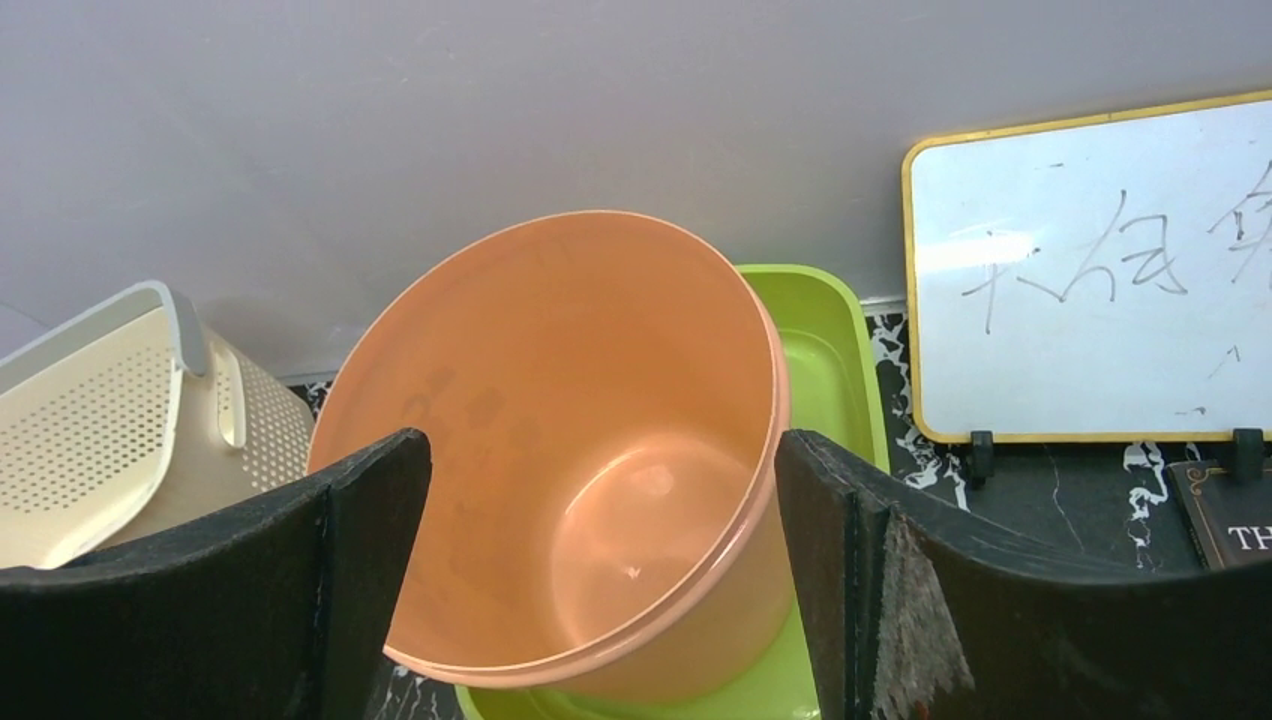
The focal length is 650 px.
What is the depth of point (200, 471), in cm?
46.2
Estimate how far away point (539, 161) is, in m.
0.488
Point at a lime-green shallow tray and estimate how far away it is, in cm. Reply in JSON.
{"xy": [810, 300], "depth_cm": 52.0}
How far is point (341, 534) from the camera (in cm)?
10.1
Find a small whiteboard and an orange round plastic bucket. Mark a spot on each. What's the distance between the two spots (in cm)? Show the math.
Small whiteboard: at (1088, 224), depth ≈ 41.9 cm
Orange round plastic bucket: at (576, 356), depth ≈ 44.5 cm
Difference across the image ≈ 34.6 cm
Depth difference = 44.5 - 41.9 = 2.6 cm
Total distance = √(difference across the image² + depth difference²) = √(34.6² + 2.6²) = 34.7 cm
